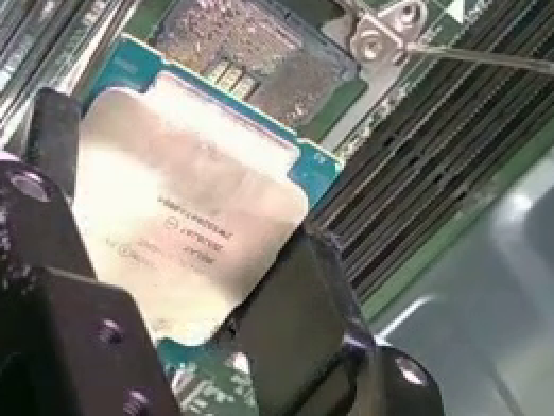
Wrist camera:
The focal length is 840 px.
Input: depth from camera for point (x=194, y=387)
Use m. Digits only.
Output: 0.291
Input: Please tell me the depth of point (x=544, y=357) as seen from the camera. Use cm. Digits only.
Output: 23.2
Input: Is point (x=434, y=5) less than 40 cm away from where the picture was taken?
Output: yep
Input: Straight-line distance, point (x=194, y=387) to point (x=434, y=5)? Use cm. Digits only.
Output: 14.6
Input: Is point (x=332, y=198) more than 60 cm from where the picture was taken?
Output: nope
